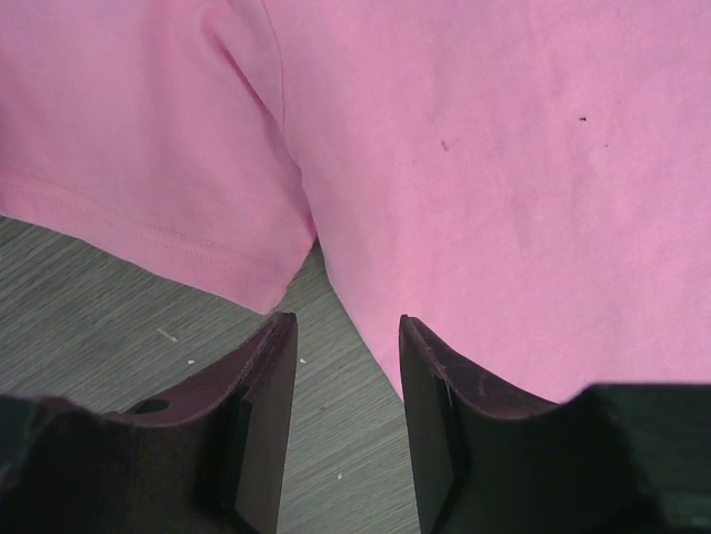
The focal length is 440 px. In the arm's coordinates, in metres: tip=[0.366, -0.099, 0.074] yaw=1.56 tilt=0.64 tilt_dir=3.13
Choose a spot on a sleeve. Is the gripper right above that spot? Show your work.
Sleeve: pixel (144, 150)
Spot straight below the gripper: (347, 280)
Offset right in the picture ≈ -0.088 m
Offset up in the picture ≈ 0.058 m
Picture right, in the arm's axes = (cos(yaw), sin(yaw)) = (cos(1.56), sin(1.56)) = (0.011, 1.000)
Picture up, in the arm's axes = (-sin(yaw), cos(yaw)) = (-1.000, 0.011)
Move = offset right × picture right + offset up × picture up = -0.088 × (0.011, 1.000) + 0.058 × (-1.000, 0.011) = (-0.059, -0.087) m
Goal = tip + move = (0.366, -0.099) + (-0.059, -0.087) = (0.307, -0.186) m
Length of the move = √((-0.059)² + (-0.087)²) = 0.105 m
Lined up (within 0.02 m)? 0.105 ≥ 0.02, so no
